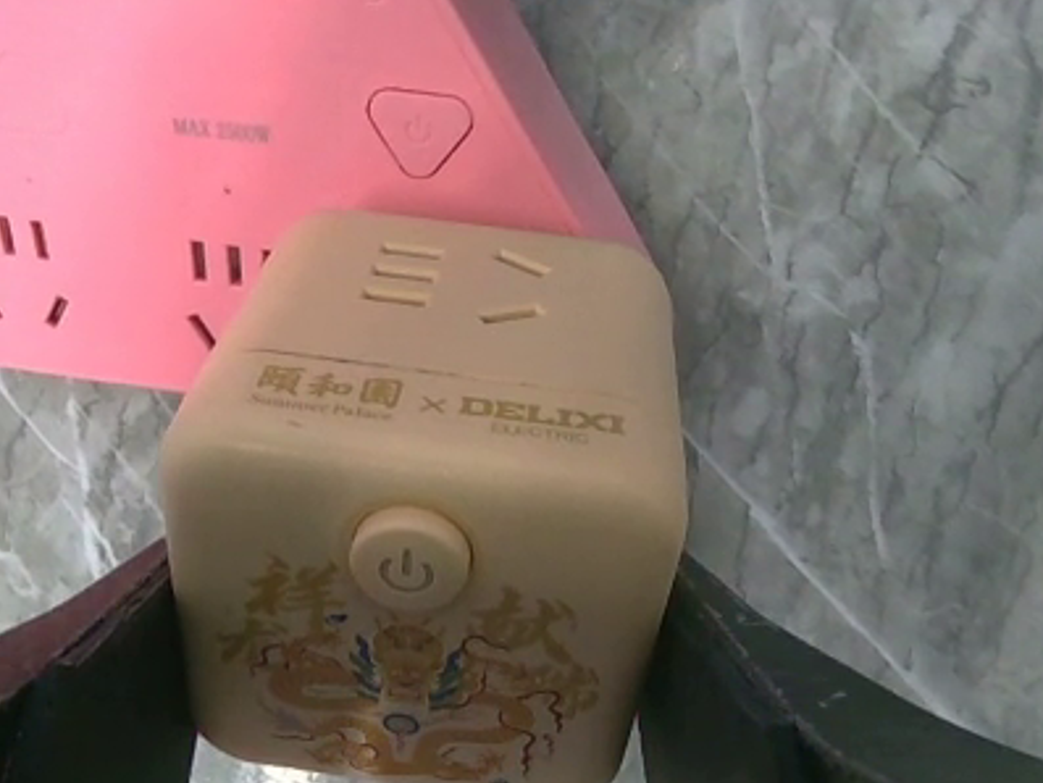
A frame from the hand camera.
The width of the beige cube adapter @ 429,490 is two inches.
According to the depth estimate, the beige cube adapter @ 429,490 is four inches from the camera.
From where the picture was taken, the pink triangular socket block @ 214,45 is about six inches away.
